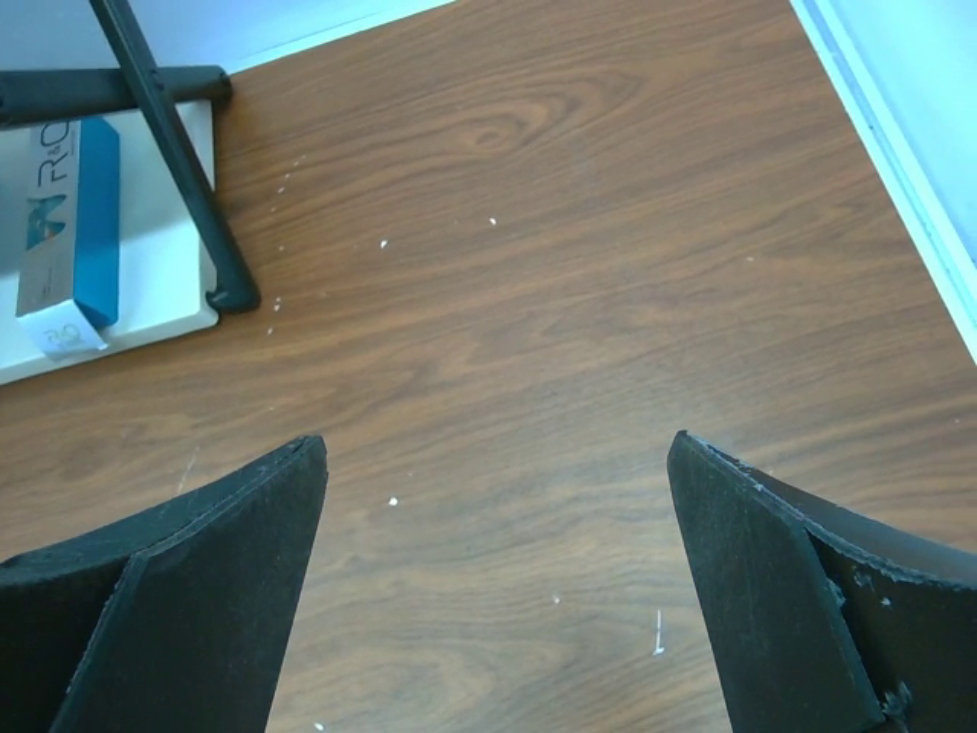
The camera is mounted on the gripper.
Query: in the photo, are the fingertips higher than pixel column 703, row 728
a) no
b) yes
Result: b
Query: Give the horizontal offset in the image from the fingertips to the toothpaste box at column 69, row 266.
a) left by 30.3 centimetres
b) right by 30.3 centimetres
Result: a
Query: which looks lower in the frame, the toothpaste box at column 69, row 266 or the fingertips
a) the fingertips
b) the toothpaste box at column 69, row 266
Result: a
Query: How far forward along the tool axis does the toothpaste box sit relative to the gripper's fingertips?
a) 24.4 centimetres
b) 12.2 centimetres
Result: a
